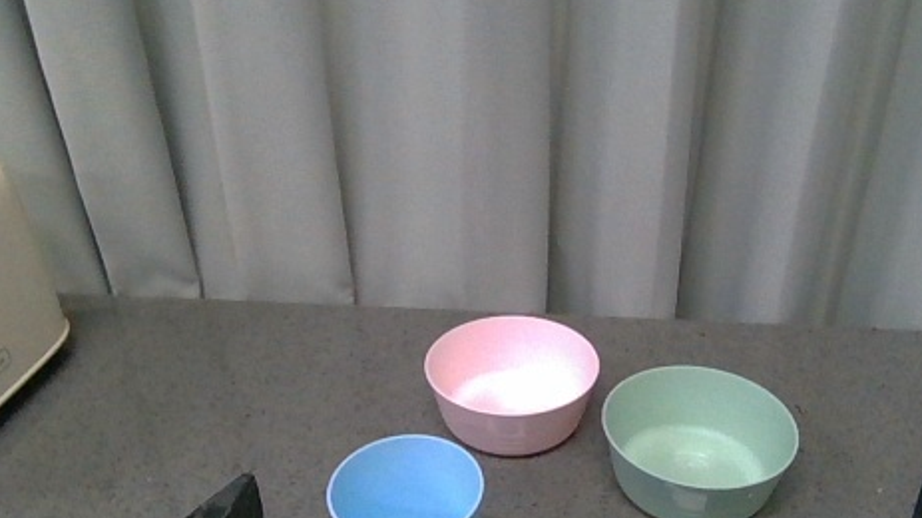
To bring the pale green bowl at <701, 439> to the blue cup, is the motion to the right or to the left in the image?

Left

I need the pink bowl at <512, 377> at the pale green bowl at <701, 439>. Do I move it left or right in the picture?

Right

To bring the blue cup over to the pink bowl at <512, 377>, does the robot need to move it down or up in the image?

Up

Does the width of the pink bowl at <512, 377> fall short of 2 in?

No

